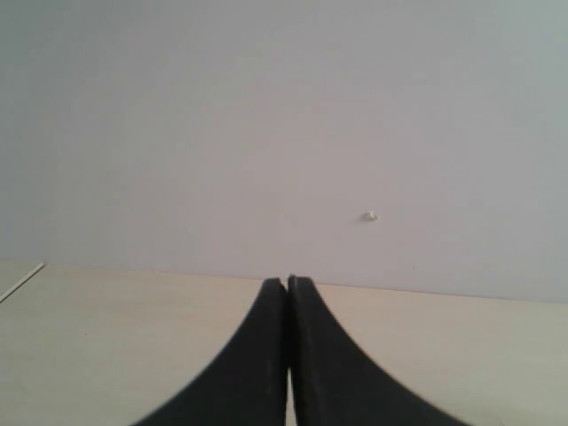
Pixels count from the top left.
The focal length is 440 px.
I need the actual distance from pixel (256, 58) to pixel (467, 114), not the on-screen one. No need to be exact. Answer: 30 centimeters.
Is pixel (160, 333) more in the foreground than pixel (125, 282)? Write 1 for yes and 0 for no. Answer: 1
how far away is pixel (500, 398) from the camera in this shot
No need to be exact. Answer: 49 centimeters.
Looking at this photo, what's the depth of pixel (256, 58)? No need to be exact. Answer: 59 centimeters.
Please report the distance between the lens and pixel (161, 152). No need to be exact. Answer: 66 centimeters.
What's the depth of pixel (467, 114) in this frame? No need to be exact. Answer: 61 centimeters.
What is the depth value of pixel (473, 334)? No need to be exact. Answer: 62 centimeters.
